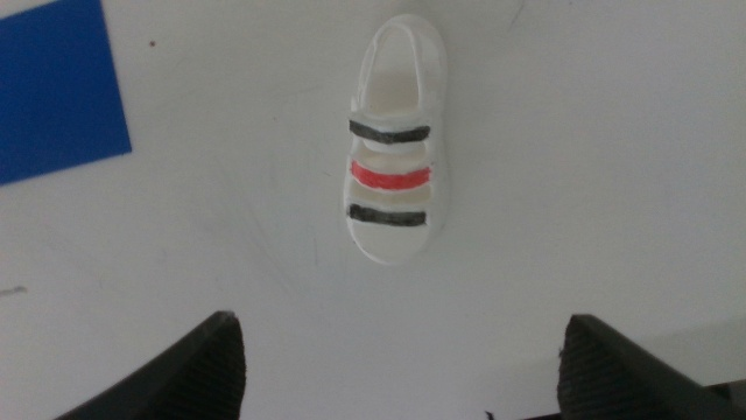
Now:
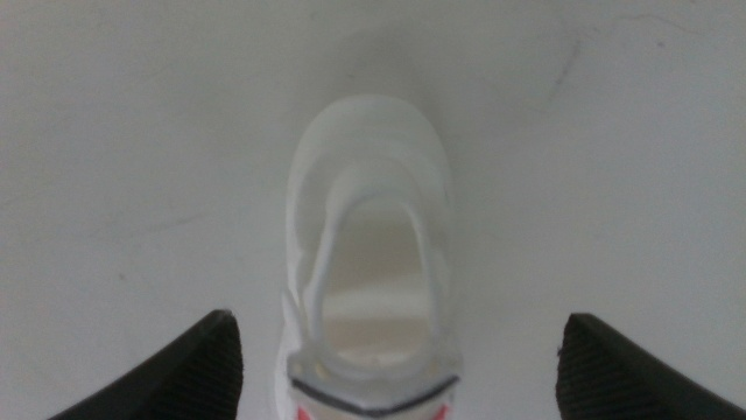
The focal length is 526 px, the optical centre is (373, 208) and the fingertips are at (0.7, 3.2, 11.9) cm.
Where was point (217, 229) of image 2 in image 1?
[326, 95]
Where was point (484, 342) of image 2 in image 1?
[470, 177]
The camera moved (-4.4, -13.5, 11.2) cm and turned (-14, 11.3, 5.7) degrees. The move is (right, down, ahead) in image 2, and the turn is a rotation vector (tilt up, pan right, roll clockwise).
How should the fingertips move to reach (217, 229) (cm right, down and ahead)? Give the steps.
Match in image 1: (326, 95)
Lens distortion: small
Without the rotation = (326, 95) rotated by (14, -11.3, -5.7) degrees = (189, -47)
Disparity in y = -47 - 229 = -276 px
Pixels from centre = -47 - 208 = -255 px
Depth = (focal length * move down - pixels from centre * move ahead) / disparity = (526 * (-13.5) - (-255) * 11.2) / (-276) = (-7101 - (-2856)) / (-276) = -4245 / (-276) = 15.4 cm
Right of the camera = (x - centre x) * depth / focal length = (217 - 373) * 15.4 / 526 = -4.6 cm
Down from the camera = (y - centre y) * depth / focal length = (229 - 208) * 15.4 / 526 = 0.6 cm
Offset = (right, down, depth) - fingertips = (-4.6, 0.6, 15.4) - (0.7, 3.2, 11.9) = (-5.3, -2.6, 3.5) cm
Between the fingers? no
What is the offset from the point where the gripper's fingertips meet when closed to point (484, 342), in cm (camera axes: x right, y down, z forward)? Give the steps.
Match in image 1: (470, 177)
Lens distortion: small
Without the rotation = (470, 177) rotated by (14, -11.3, -5.7) degrees = (357, 40)
Disparity in y = 40 - 342 = -302 px
Pixels from centre = 40 - 208 = -168 px
Depth = (focal length * move down - pixels from centre * move ahead) / disparity = (526 * (-13.5) - (-168) * 11.2) / (-302) = (-7101 - (-1881.6)) / (-302) = -5219.4 / (-302) = 17.3 cm
Right of the camera = (x - centre x) * depth / focal length = (484 - 373) * 17.3 / 526 = 3.7 cm
Down from the camera = (y - centre y) * depth / focal length = (342 - 208) * 17.3 / 526 = 4.4 cm
Offset = (right, down, depth) - fingertips = (3.7, 4.4, 17.3) - (0.7, 3.2, 11.9) = (3.0, 1.2, 5.4) cm
Between the fingers? no
